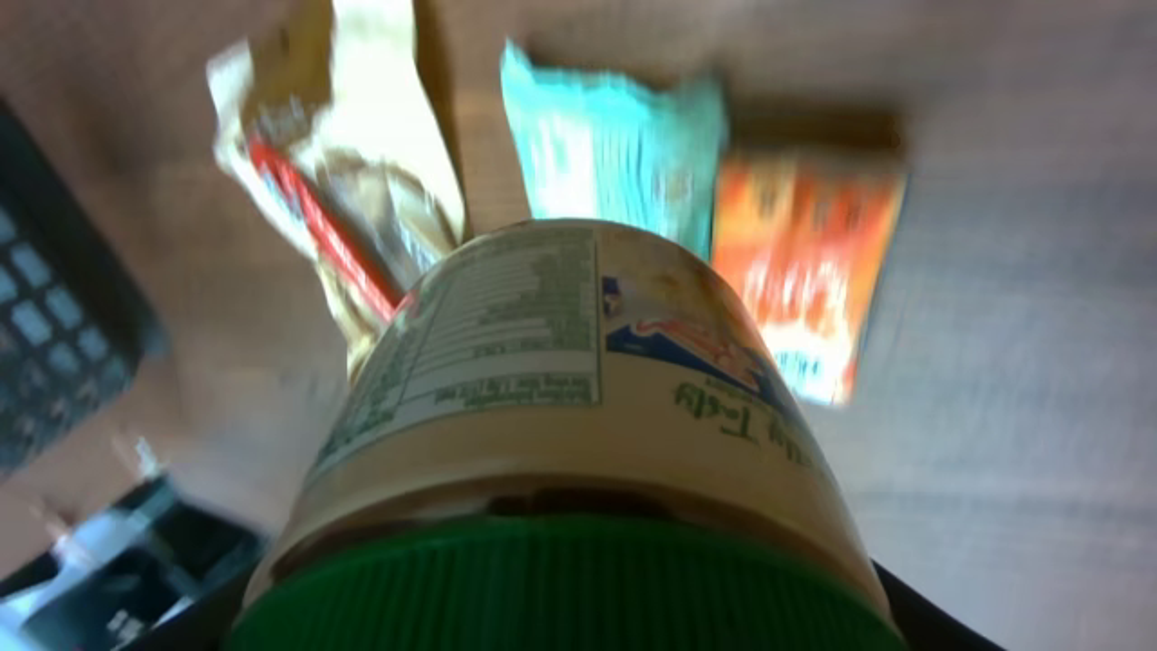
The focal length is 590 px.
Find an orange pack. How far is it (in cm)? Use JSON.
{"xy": [805, 205], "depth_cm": 16.7}
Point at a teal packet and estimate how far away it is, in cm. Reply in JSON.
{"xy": [620, 143], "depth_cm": 18.0}
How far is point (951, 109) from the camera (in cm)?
15.9
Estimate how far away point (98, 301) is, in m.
0.467
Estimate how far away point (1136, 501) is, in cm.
19.2
